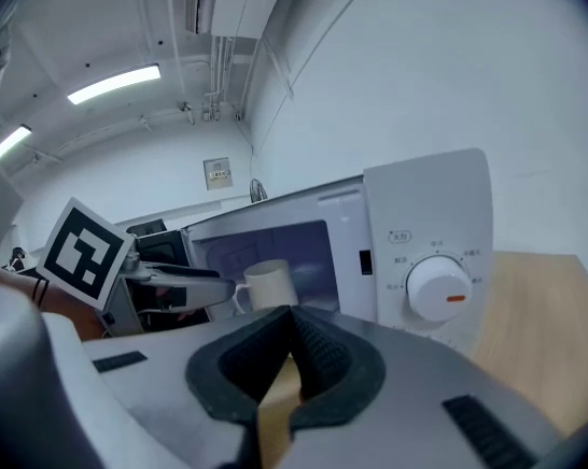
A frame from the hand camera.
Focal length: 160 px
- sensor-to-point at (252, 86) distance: 184.8 cm
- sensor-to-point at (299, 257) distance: 49.1 cm
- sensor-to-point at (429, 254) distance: 8.3 cm
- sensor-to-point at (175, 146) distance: 216.5 cm
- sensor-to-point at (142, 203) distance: 206.2 cm
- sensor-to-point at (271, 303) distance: 24.8 cm
